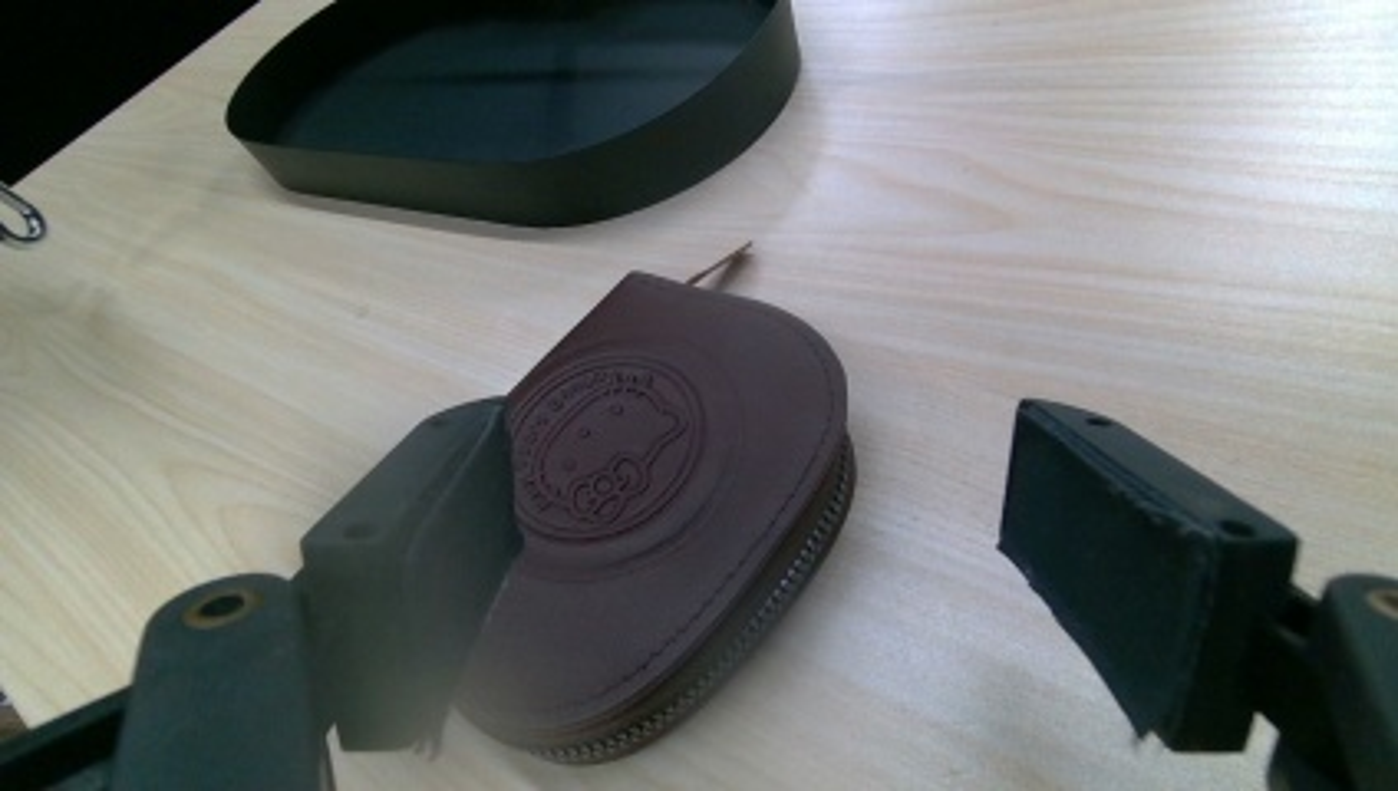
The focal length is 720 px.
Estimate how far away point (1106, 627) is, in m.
0.079
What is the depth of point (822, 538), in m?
0.149
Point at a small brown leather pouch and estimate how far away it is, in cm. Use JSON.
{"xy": [680, 453], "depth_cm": 15.1}
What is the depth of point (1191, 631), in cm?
6.6
